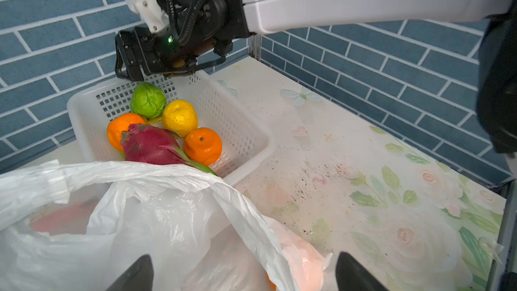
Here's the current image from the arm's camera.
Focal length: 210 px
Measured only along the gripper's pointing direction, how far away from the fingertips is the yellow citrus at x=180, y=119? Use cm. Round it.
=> 35
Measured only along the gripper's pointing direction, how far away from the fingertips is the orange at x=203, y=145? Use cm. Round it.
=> 30
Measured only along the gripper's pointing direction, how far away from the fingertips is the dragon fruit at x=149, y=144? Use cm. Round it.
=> 26
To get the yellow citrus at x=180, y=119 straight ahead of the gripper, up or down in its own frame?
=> down
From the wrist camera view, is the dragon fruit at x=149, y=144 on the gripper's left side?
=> yes
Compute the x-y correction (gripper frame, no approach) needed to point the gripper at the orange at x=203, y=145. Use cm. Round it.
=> 7 left, then 10 down
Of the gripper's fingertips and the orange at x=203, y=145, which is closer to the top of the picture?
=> the orange at x=203, y=145
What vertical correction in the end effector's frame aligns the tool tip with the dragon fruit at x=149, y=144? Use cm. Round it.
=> 8 down
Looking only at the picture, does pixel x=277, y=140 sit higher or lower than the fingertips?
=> higher
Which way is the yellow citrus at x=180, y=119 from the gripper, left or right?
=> left
